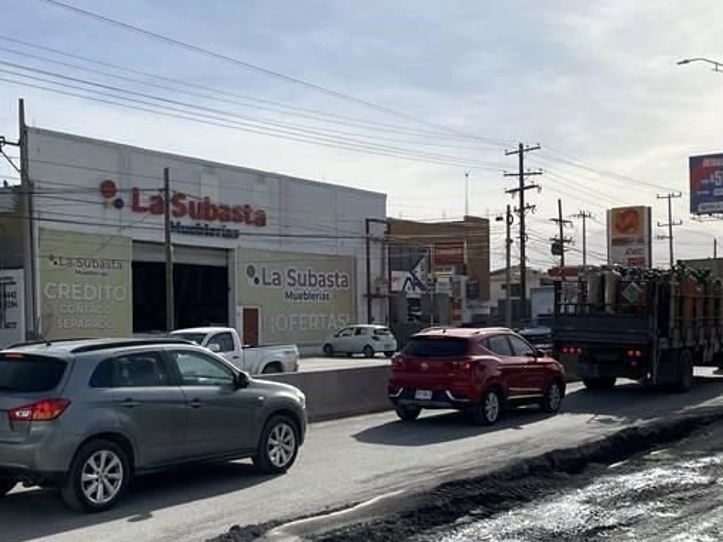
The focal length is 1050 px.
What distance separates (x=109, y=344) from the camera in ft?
36.3

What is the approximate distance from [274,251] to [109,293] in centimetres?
1185

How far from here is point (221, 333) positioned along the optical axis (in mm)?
24508

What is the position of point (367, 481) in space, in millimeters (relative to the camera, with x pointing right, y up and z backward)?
(66, -2358, -11695)

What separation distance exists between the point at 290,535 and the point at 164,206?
39263mm

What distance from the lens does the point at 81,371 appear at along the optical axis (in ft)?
34.0

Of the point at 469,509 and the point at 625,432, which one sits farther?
the point at 625,432

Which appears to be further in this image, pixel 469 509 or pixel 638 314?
pixel 638 314

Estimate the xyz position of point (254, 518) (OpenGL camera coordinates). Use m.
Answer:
(-0.98, -2.29, -9.70)

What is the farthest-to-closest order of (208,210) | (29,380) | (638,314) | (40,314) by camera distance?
(208,210) → (40,314) → (638,314) → (29,380)

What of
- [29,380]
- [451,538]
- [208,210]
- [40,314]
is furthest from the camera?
[208,210]

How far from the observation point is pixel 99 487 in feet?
33.6

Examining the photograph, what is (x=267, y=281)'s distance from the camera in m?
56.8

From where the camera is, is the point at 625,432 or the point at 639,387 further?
the point at 639,387

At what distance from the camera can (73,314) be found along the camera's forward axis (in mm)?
45960

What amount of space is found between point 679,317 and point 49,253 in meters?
29.2

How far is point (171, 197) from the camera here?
5087cm

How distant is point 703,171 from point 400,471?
48393 millimetres

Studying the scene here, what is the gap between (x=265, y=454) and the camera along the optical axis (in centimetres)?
1234

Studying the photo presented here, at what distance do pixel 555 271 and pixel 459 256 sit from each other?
14.6 metres

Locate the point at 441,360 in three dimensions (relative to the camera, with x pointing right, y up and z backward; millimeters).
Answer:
(1332, -1485, -17370)

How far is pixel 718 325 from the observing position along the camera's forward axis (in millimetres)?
26209

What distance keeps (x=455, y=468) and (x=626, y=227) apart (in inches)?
2400
